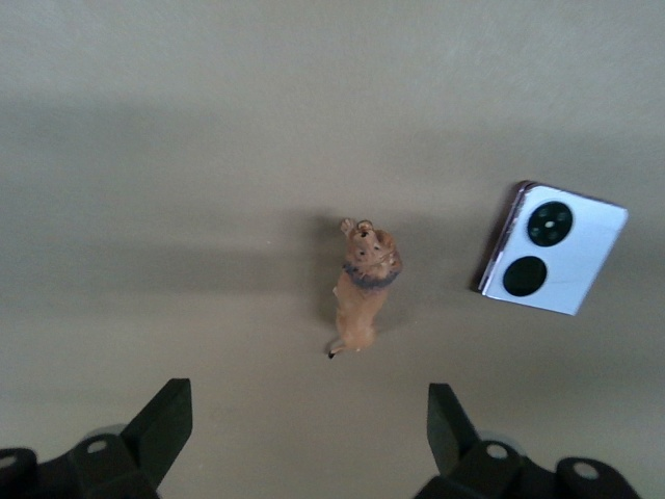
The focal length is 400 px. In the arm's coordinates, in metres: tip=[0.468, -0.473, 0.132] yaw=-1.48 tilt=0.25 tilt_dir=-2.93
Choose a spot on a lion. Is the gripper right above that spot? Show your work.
Lion: at (372, 265)
Spot straight below the gripper: (314, 277)
Offset right in the image ≈ 0.033 m
Offset up in the image ≈ 0.036 m
Image right, in the arm's axes = (cos(yaw), sin(yaw)) = (cos(-1.48), sin(-1.48)) = (0.091, -0.996)
Image up, in the arm's axes = (-sin(yaw), cos(yaw)) = (0.996, 0.091)
Move = offset right × image right + offset up × image up = 0.033 × (0.091, -0.996) + 0.036 × (0.996, 0.091) = (0.039, -0.030) m
Target = tip + move = (0.468, -0.473) + (0.039, -0.030) = (0.507, -0.503) m
Length of the move = √(0.039² + (-0.030)²) = 0.049 m
Lined up (within 0.02 m)? 0.049 ≥ 0.02, so no
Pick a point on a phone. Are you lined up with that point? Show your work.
Phone: at (557, 238)
Spot straight below the gripper: (314, 277)
Offset right in the image ≈ 0.166 m
Offset up in the image ≈ 0.030 m
Image right, in the arm's axes = (cos(yaw), sin(yaw)) = (cos(-1.48), sin(-1.48)) = (0.091, -0.996)
Image up, in the arm's axes = (-sin(yaw), cos(yaw)) = (0.996, 0.091)
Move = offset right × image right + offset up × image up = 0.166 × (0.091, -0.996) + 0.030 × (0.996, 0.091) = (0.045, -0.163) m
Target = tip + move = (0.468, -0.473) + (0.045, -0.163) = (0.513, -0.636) m
Length of the move = √(0.045² + (-0.163)²) = 0.169 m
Lined up (within 0.02 m)? 0.169 ≥ 0.02, so no
